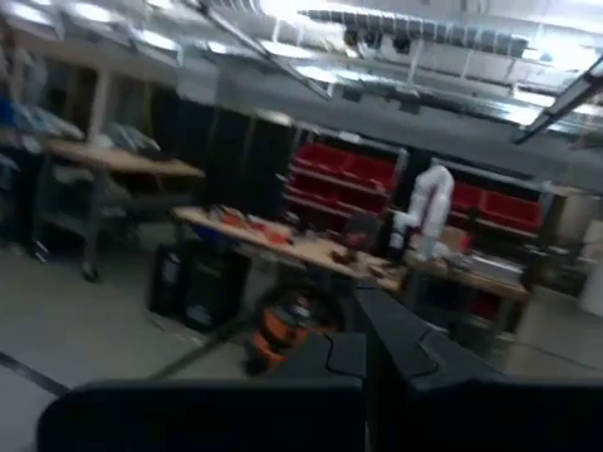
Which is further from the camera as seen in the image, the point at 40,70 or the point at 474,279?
the point at 40,70

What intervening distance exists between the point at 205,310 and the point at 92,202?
1485 millimetres

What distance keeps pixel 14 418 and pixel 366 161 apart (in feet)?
12.681

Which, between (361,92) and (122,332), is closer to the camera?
(122,332)

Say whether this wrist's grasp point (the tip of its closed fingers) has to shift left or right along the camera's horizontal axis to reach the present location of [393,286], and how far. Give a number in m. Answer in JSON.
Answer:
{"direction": "right", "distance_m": 0.619}

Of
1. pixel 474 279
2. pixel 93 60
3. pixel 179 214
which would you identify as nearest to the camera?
pixel 474 279

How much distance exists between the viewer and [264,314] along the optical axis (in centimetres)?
271.9

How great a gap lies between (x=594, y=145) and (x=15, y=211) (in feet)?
20.902

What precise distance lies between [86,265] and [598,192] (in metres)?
5.773

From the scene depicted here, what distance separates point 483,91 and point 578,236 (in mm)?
2274

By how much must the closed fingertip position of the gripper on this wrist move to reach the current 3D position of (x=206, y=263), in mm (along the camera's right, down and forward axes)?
(-757, 273, 3144)

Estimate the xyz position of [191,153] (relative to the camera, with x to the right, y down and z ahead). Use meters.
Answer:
(-1.391, -0.918, 5.289)

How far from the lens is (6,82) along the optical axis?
5055 millimetres

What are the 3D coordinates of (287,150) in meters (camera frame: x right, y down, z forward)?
(-0.170, -0.931, 5.032)

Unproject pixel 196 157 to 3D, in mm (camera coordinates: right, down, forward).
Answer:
(-1326, -869, 5282)

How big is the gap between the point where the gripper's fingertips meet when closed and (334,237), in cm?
364.1

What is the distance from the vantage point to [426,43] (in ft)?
13.932

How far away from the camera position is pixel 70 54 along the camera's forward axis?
16.932ft

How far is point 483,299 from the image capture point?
3.312 metres

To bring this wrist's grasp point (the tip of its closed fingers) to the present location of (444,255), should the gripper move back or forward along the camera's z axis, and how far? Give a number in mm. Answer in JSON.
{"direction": "forward", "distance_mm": 2682}

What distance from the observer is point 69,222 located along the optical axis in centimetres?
383.4

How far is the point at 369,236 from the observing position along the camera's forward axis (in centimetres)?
336.0

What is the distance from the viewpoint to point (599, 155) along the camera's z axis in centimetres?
472.6

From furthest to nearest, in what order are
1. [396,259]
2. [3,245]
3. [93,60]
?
1. [93,60]
2. [3,245]
3. [396,259]

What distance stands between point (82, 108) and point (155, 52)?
1.176m

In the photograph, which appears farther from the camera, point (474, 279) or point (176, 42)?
point (176, 42)

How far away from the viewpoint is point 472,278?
8.409 feet
